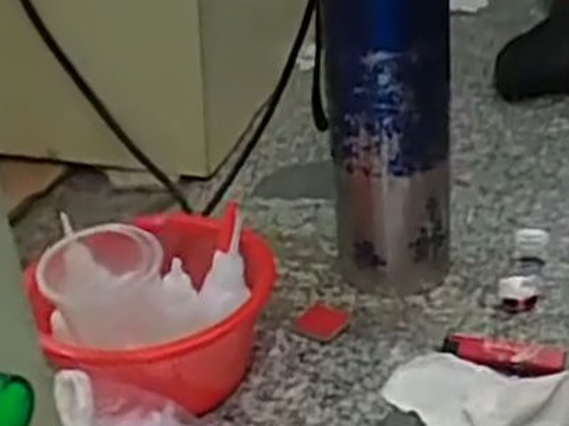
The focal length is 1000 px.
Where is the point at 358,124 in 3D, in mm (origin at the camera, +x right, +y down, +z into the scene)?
(47, -56, 625)

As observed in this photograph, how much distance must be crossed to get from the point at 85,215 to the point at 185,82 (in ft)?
0.523

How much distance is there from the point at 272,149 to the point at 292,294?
0.761 feet

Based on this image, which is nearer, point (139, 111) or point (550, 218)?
point (550, 218)

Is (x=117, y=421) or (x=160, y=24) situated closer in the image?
(x=117, y=421)

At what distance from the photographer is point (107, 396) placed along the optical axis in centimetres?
53.9

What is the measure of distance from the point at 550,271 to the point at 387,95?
0.183m

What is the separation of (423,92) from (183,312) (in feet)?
0.649

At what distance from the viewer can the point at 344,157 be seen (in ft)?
2.132

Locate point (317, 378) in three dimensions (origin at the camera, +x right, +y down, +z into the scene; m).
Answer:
(0.020, 0.102, 0.612)

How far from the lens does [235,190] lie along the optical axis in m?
0.853

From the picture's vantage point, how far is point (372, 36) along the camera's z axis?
0.589 m

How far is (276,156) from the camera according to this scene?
896mm

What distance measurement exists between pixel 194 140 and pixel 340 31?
1.374 ft

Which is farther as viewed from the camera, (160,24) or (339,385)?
(160,24)

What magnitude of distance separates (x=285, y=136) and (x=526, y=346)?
1.211 ft

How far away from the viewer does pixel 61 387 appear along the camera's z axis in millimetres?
529

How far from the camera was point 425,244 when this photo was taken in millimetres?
660

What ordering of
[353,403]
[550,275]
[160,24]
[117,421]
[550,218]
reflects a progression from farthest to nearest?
[160,24], [550,218], [550,275], [353,403], [117,421]

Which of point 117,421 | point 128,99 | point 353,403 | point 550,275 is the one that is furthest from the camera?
point 128,99

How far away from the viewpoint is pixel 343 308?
67.9cm

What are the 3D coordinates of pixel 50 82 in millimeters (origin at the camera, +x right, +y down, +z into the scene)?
(-191, -107, 839)

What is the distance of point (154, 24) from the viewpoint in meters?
0.867
